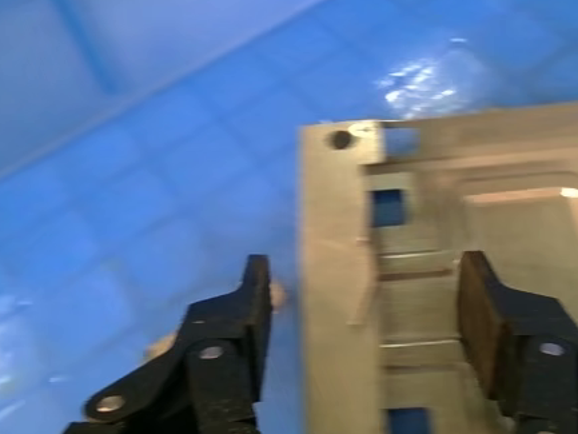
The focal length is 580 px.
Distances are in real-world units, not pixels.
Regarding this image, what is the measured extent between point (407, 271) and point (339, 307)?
0.029m

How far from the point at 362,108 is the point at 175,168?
0.089m

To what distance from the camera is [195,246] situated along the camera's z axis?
0.239 meters

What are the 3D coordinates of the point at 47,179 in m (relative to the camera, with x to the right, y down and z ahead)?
(-0.112, -0.017, 0.280)

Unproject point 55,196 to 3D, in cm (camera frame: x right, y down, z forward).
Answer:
(-10.6, -0.9, 27.2)

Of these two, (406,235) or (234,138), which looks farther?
(234,138)

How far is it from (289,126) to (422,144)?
67 millimetres

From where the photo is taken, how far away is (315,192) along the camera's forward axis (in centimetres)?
21.6

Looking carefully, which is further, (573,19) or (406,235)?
(573,19)

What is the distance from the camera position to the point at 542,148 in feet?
0.736

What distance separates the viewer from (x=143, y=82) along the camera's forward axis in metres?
0.294

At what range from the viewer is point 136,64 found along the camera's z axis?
287 mm

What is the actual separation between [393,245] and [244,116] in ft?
0.354

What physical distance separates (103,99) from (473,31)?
0.181 m

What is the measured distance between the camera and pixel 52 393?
213 mm

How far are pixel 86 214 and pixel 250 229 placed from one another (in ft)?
0.252

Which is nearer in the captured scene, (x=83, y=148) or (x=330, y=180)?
(x=330, y=180)

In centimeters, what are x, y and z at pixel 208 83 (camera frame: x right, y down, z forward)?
(-3.9, -6.6, 29.7)

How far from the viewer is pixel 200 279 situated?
228 mm

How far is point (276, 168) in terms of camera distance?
0.837 ft

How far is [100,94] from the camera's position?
287mm
